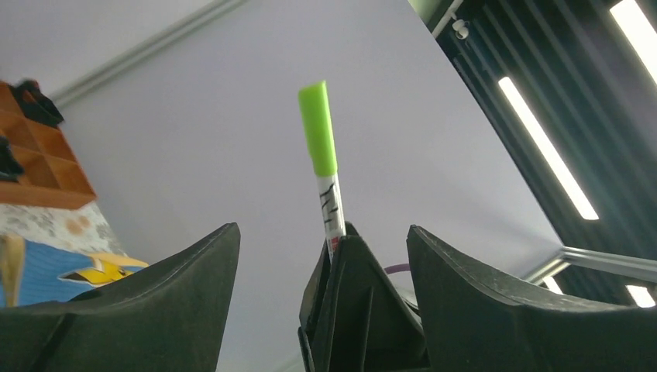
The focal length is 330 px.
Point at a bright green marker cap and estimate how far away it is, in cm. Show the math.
Pixel: (313, 97)
Opposite edges: (311, 85), (324, 176)
Size in pixels = √((324 − 311)² + (176 − 85)²) = 92 px
Real size ≈ 4.0 cm
Depth = focal length × real size ÷ size in pixels = 330 × 4.0 ÷ 92 = 14.3 cm
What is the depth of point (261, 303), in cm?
84.6
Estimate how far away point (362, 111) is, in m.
0.876
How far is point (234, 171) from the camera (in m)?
0.859
